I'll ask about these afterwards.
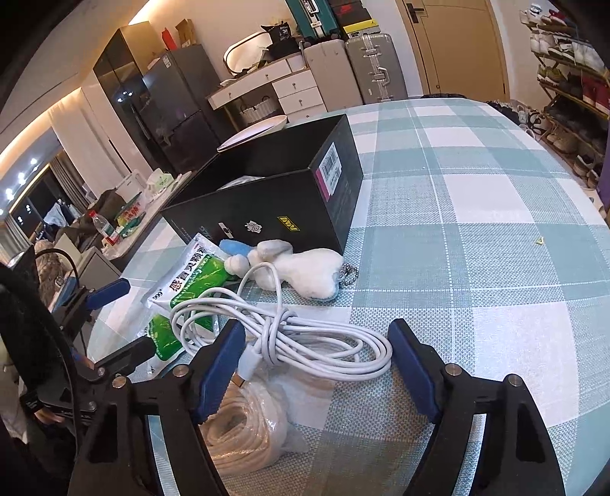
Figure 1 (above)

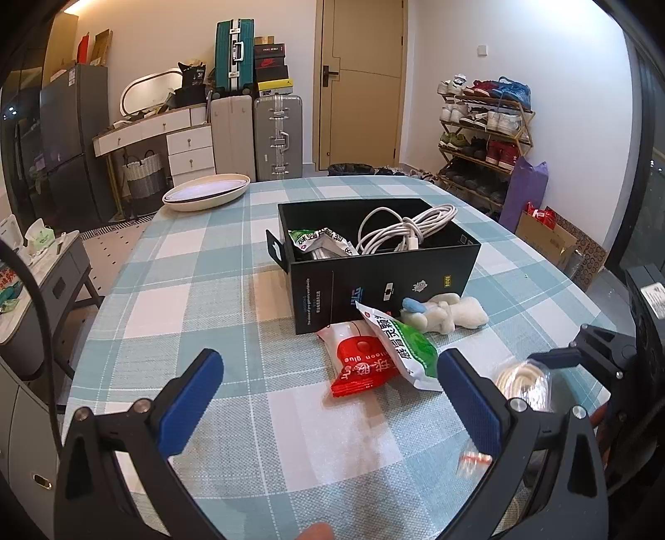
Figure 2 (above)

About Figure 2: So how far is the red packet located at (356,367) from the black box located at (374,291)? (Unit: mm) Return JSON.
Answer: {"answer_mm": 68}
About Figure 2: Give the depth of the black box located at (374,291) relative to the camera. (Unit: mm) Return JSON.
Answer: {"answer_mm": 207}
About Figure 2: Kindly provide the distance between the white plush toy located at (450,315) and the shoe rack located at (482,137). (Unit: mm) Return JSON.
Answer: {"answer_mm": 1770}
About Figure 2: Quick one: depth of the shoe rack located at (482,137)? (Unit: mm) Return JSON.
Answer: {"answer_mm": 1341}
